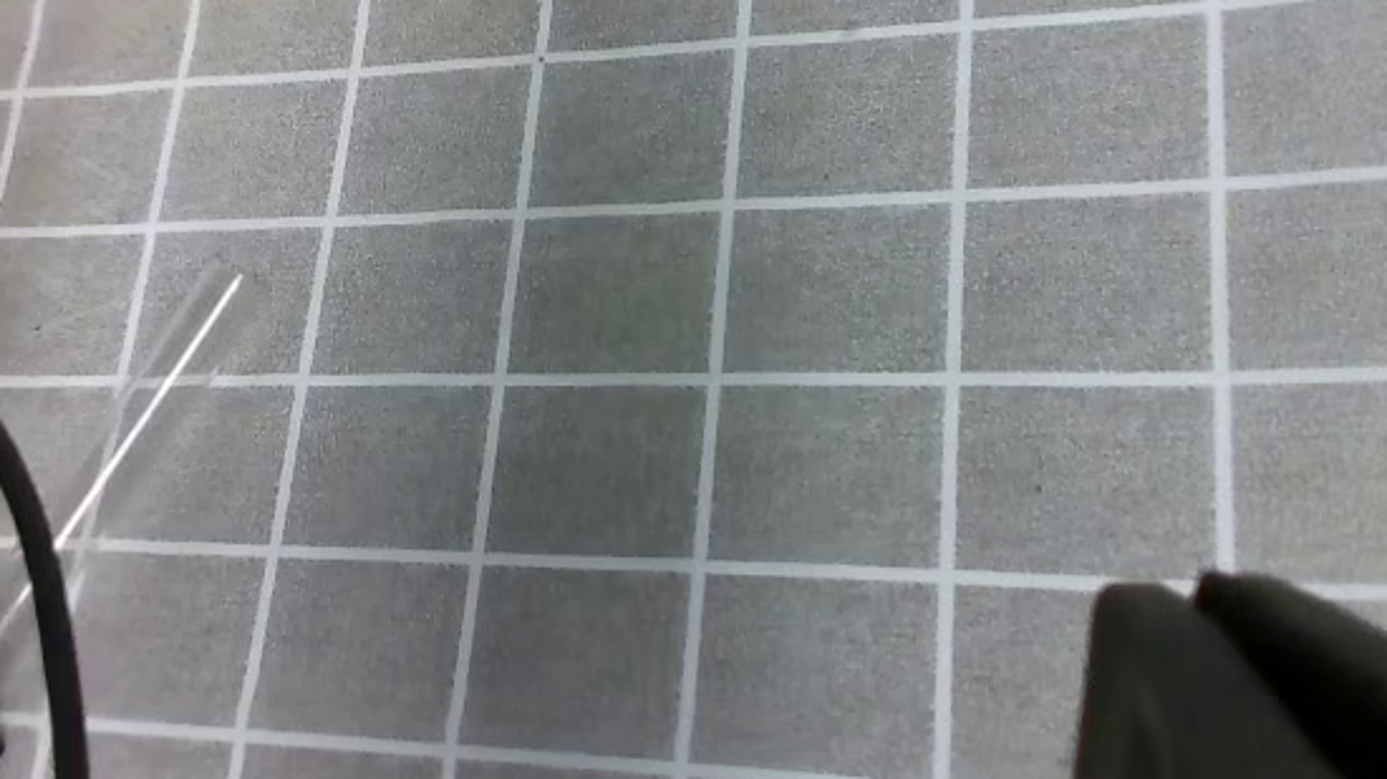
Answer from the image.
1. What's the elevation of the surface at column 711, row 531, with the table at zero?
It's 0.0 centimeters up.
